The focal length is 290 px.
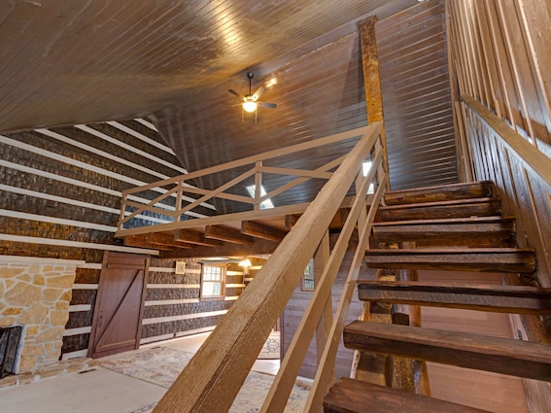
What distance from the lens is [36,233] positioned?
14.6 ft

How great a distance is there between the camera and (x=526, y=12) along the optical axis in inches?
54.8

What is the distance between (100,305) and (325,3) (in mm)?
5915

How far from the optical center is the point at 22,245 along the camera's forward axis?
4282mm

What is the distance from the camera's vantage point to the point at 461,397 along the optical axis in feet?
12.6

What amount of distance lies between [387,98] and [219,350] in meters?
5.37

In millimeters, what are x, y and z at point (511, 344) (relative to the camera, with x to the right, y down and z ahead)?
(873, 512, 1117)

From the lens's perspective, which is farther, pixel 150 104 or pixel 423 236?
pixel 150 104

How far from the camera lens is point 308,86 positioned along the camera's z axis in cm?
534

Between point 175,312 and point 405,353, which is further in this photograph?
point 175,312

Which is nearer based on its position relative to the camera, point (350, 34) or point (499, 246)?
point (499, 246)

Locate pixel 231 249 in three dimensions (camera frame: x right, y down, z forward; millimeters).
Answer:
(-796, 771, 5212)

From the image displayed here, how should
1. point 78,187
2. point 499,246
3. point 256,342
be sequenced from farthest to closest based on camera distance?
point 78,187
point 499,246
point 256,342

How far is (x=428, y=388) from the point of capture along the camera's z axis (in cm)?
179

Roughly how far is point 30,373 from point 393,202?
17.7 ft

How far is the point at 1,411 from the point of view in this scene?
10.4 feet

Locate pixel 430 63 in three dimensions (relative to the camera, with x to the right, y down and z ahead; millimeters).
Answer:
(2344, -2175, 4536)

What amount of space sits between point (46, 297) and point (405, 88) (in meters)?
6.64

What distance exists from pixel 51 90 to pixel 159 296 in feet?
15.2

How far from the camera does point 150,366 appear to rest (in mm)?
4891

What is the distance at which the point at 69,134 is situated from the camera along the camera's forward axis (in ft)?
16.4

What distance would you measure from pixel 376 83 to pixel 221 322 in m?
4.35

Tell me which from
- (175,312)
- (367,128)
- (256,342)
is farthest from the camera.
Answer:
(175,312)
